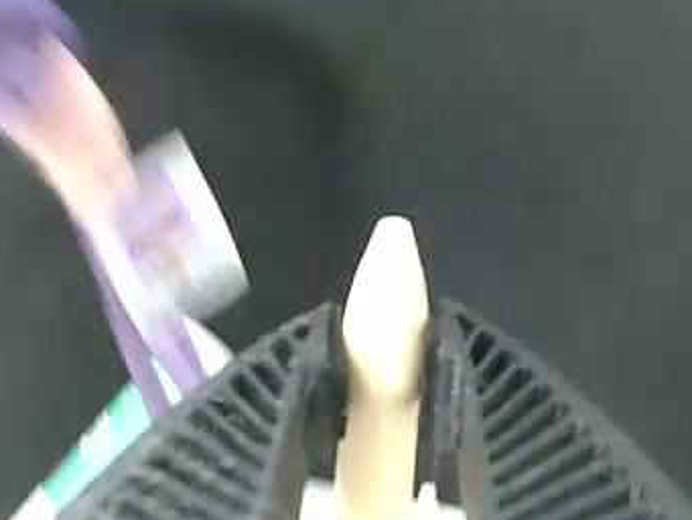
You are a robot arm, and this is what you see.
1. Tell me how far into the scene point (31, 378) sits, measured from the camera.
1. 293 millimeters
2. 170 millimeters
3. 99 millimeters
1. 293 millimeters
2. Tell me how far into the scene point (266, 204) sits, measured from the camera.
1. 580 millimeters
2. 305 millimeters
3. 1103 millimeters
2. 305 millimeters
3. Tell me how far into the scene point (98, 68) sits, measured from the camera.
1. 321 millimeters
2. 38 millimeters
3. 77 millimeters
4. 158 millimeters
1. 321 millimeters
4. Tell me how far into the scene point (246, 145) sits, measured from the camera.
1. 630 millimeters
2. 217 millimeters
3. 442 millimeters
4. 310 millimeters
4. 310 millimeters
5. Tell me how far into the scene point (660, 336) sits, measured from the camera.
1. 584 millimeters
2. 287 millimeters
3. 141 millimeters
2. 287 millimeters
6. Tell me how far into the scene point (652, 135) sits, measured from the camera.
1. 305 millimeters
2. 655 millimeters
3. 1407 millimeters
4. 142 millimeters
1. 305 millimeters
